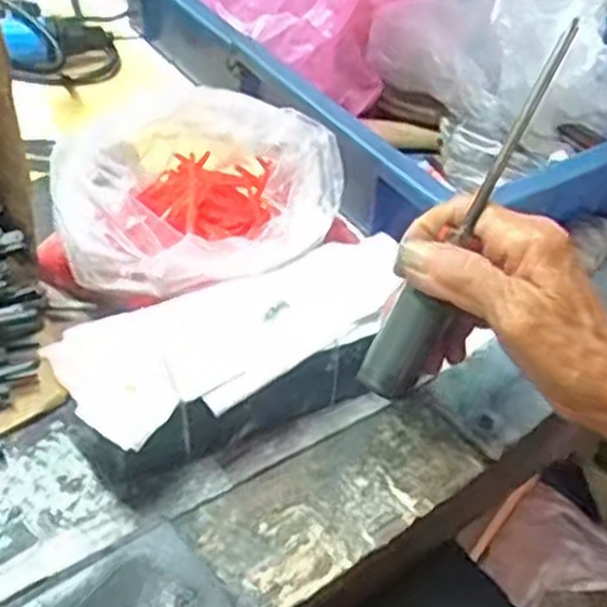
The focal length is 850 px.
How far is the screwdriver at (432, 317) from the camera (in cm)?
36.0
